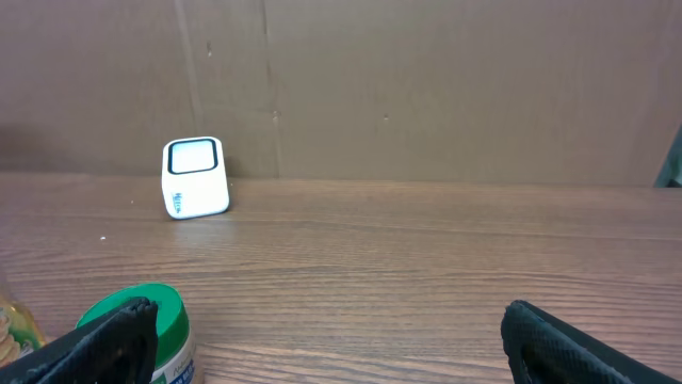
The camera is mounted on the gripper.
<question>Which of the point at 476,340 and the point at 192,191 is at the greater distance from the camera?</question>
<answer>the point at 192,191</answer>
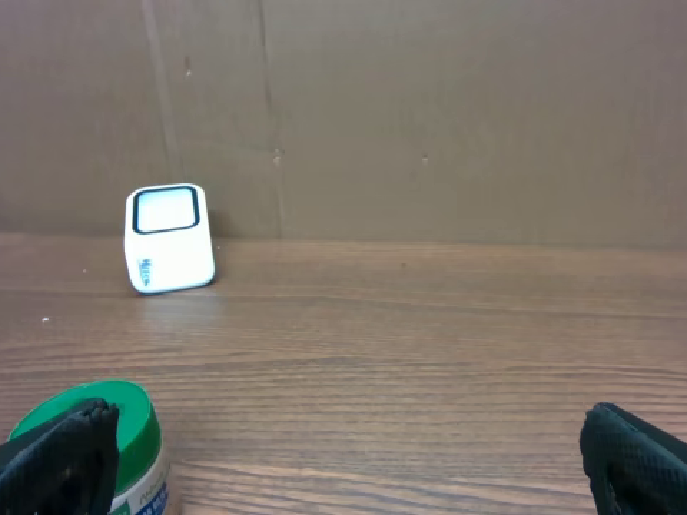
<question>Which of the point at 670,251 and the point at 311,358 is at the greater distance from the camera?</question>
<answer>the point at 670,251</answer>
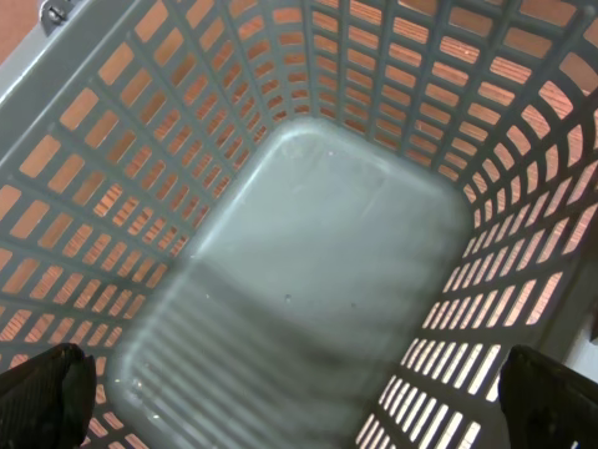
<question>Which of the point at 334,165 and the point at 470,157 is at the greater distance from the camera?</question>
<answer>the point at 334,165</answer>
